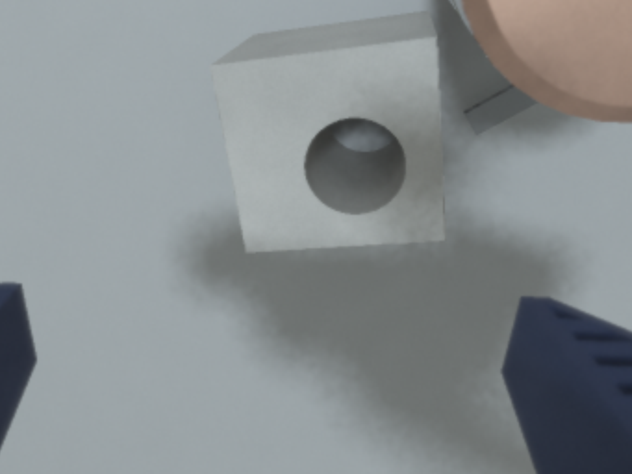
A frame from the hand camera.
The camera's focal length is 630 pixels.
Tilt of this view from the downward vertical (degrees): 26°
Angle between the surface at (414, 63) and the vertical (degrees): 90°
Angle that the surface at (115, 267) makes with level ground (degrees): 0°
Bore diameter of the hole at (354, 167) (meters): 0.03 metres
